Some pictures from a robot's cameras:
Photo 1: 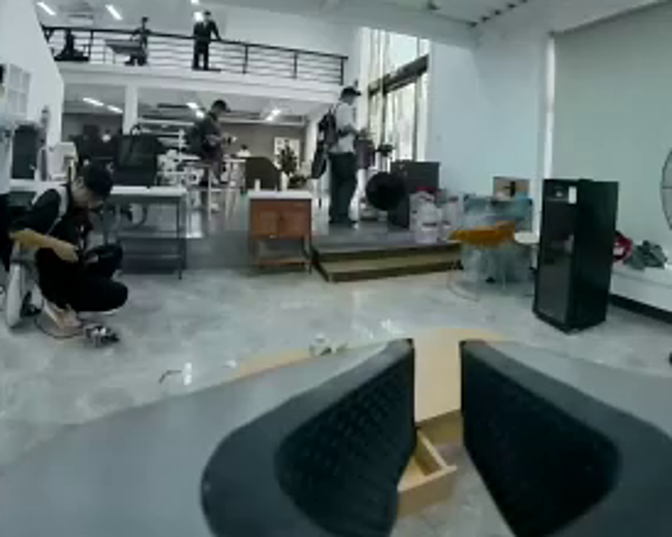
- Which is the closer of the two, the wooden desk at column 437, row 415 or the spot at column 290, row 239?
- The wooden desk at column 437, row 415.
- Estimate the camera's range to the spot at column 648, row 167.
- ~223 cm.
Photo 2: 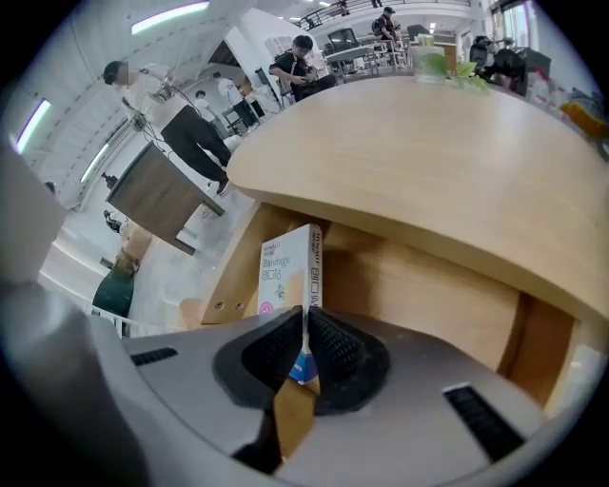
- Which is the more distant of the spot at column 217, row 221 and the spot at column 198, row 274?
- The spot at column 217, row 221.
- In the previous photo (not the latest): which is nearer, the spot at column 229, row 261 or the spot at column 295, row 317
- The spot at column 295, row 317.
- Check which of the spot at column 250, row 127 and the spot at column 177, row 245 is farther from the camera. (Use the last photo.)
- The spot at column 250, row 127.
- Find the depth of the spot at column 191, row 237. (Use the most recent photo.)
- ~118 cm.
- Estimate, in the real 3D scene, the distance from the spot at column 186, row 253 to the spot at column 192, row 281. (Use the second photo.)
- ~37 cm.
